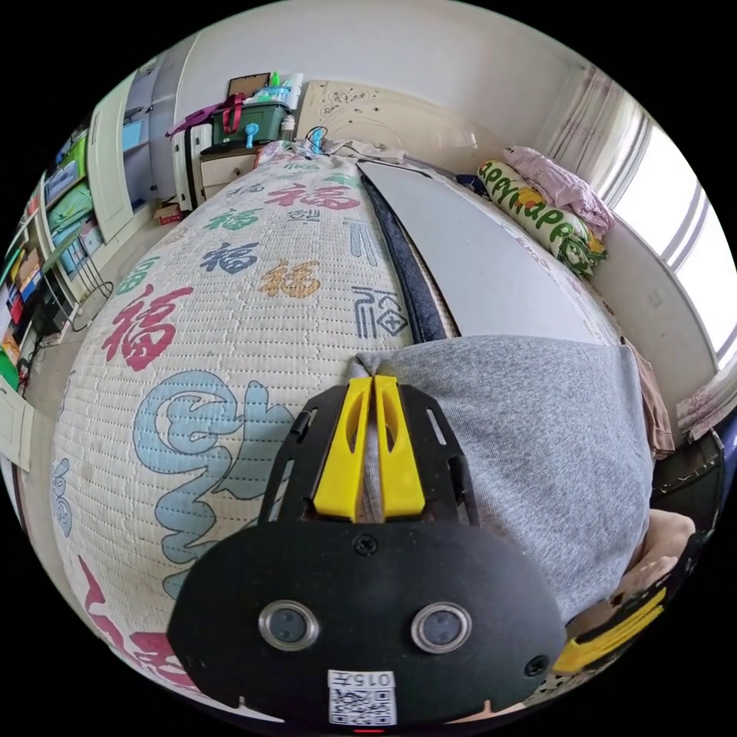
Q: Estimate the real-world distance between the bed at (230, 322) and the point at (269, 215).
Options: 290 millimetres | 916 millimetres | 1628 millimetres | 516 millimetres
A: 290 millimetres
Q: Let me know the depth of the bed at (230, 322).
Options: 40 millimetres | 19 millimetres | 87 millimetres | 186 millimetres
A: 186 millimetres
Q: Estimate the distance between the camera and the point at (269, 215).
Options: 454 millimetres | 316 millimetres
A: 316 millimetres
